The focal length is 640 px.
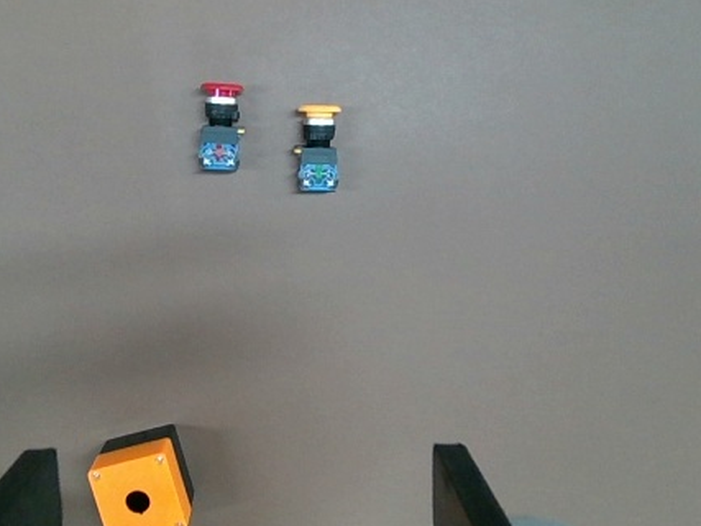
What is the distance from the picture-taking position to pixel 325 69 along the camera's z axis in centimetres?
57.8

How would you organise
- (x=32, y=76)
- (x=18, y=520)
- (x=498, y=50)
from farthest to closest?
(x=498, y=50) > (x=32, y=76) > (x=18, y=520)

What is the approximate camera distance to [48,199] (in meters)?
0.57

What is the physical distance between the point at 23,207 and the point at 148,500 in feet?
0.96

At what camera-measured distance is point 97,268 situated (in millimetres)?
583

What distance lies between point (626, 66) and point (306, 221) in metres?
0.34

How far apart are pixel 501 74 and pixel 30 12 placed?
0.44 metres

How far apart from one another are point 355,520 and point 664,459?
0.32 meters

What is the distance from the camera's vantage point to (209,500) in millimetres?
639

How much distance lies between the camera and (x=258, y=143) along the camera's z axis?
0.58m

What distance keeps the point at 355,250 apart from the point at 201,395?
0.677ft

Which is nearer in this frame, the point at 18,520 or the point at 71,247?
the point at 18,520

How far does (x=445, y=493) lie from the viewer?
14.2 centimetres

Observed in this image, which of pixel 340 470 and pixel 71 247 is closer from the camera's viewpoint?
pixel 71 247

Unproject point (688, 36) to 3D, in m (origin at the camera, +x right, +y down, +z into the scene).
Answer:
(0.317, -0.213, 0.615)

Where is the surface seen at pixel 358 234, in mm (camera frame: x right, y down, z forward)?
(7, -28, 610)

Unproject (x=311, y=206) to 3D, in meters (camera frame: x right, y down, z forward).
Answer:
(-0.038, -0.054, 0.599)

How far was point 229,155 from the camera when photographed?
0.56 m

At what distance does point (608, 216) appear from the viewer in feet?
2.09

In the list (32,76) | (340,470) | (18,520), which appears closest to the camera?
(18,520)

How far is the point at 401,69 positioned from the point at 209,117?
18.3 cm

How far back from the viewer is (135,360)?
0.60 metres

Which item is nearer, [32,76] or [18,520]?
[18,520]
